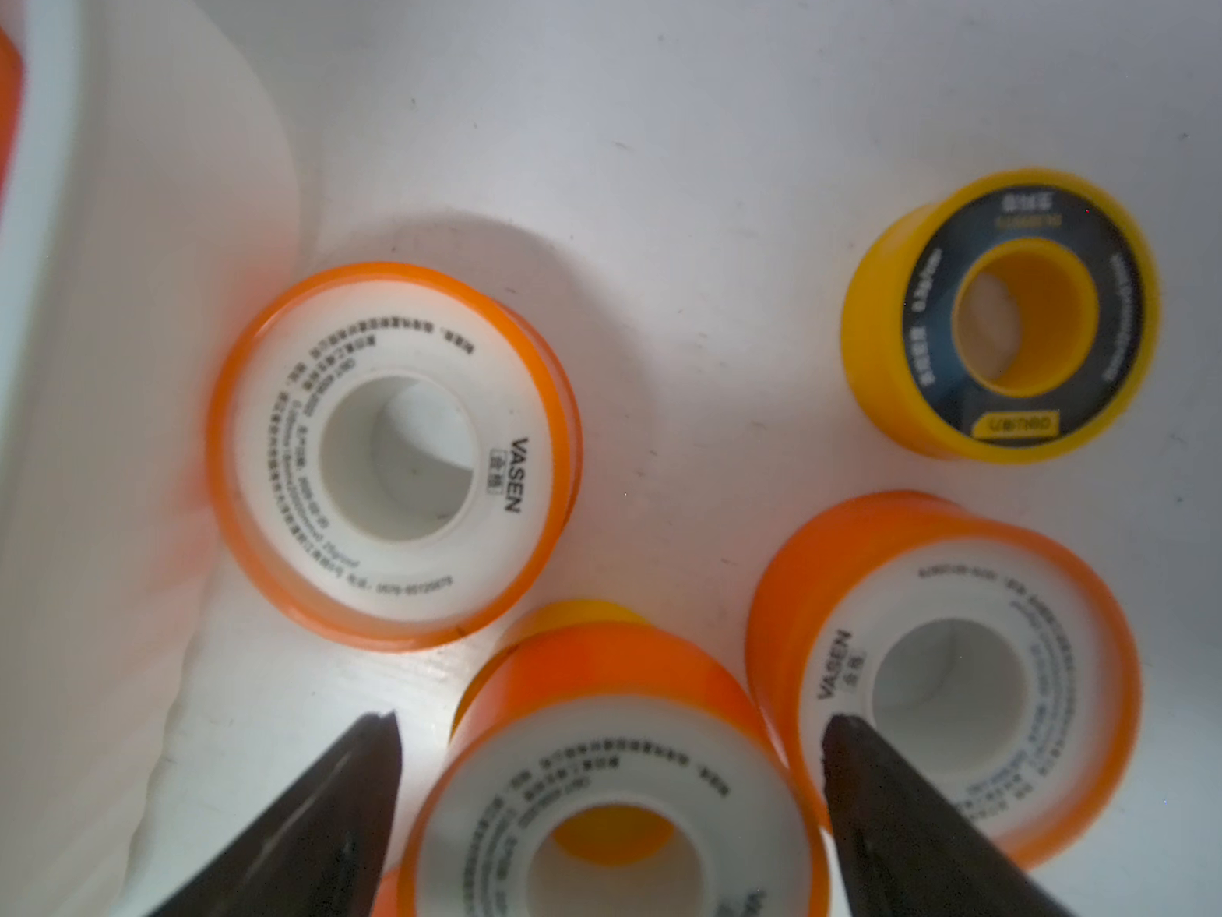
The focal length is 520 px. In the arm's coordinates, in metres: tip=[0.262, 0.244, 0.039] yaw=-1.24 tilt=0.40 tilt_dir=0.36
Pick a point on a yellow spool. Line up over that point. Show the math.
Yellow spool: at (1033, 240)
Where the gripper would land: (602, 745)
Error right in the image ~ 0.085 m
Error up in the image ~ 0.089 m
Image right, in the arm's axes = (cos(yaw), sin(yaw)) = (cos(-1.24), sin(-1.24)) = (0.325, -0.946)
Image up, in the arm's axes = (-sin(yaw), cos(yaw)) = (0.946, 0.325)
Move = error right * image right + error up * image up = 0.085 * (0.325, -0.946) + 0.089 * (0.946, 0.325) = (0.112, -0.051) m
Goal = tip + move = (0.262, 0.244) + (0.112, -0.051) = (0.374, 0.193) m
Length of the move = sqrt(0.112**2 + (-0.051)**2) = 0.123 m
Lined up before the move (within 0.02 m)? 0.123 >= 0.02, so no
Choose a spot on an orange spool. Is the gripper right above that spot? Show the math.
Orange spool: at (997, 668)
Where the gripper would land: (602, 745)
Error right in the image ~ 0.084 m
Error up in the image ~ 0.006 m
Image right, in the arm's axes = (cos(yaw), sin(yaw)) = (cos(-1.24), sin(-1.24)) = (0.325, -0.946)
Image up, in the arm's axes = (-sin(yaw), cos(yaw)) = (0.946, 0.325)
Move = error right * image right + error up * image up = 0.084 * (0.325, -0.946) + 0.006 * (0.946, 0.325) = (0.033, -0.078) m
Goal = tip + move = (0.262, 0.244) + (0.033, -0.078) = (0.295, 0.166) m
Length of the move = sqrt(0.033**2 + (-0.078)**2) = 0.085 m
Lined up (within 0.02 m)? 0.085 >= 0.02, so no
